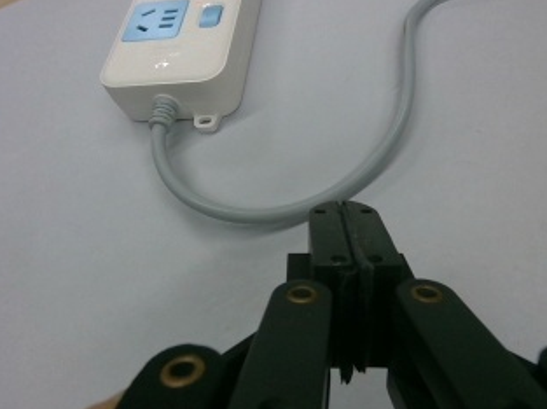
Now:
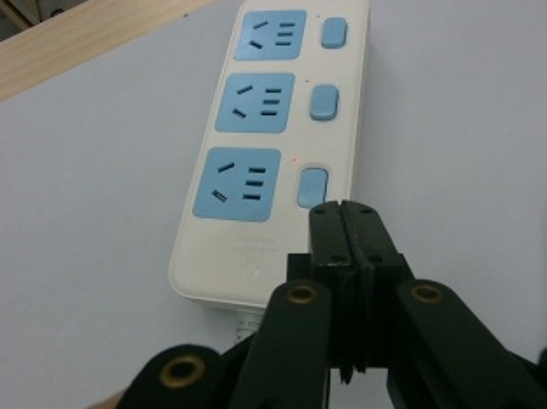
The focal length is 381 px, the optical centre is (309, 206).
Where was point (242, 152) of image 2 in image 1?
[161, 3]
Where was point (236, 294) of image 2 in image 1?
[149, 78]
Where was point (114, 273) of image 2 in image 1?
[62, 113]
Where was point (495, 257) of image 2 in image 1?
[353, 68]
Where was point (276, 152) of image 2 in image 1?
[186, 0]
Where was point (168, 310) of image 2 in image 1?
[104, 129]
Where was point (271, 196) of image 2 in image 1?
[181, 23]
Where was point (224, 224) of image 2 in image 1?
[144, 42]
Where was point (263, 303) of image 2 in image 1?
[168, 80]
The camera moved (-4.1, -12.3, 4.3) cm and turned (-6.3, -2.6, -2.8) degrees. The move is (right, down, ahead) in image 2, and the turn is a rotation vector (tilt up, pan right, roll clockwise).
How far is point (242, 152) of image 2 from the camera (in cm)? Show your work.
Match in image 1: (161, 3)
Lens distortion: small
Without the rotation = (161, 3) rotated by (6.3, 2.6, 2.8) degrees = (183, -58)
Parallax in y = -58 - 152 = -210 px
Pixels from centre = -58 - 206 = -264 px
Depth = (focal length × move down - pixels from centre × move ahead) / parallax = (381 × (-12.3) - (-264) × 4.3) / (-210) = (-4686.3 - (-1135.2)) / (-210) = -3551.1 / (-210) = 16.9 cm
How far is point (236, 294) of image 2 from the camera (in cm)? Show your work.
Match in image 1: (149, 78)
Lens distortion: small
Without the rotation = (149, 78) rotated by (6.3, 2.6, 2.8) degrees = (170, 25)
Parallax in y = 25 - 294 = -269 px
Pixels from centre = 25 - 206 = -181 px
Depth = (focal length × move down - pixels from centre × move ahead) / parallax = (381 × (-12.3) - (-181) × 4.3) / (-269) = (-4686.3 - (-778.3)) / (-269) = -3908 / (-269) = 14.5 cm
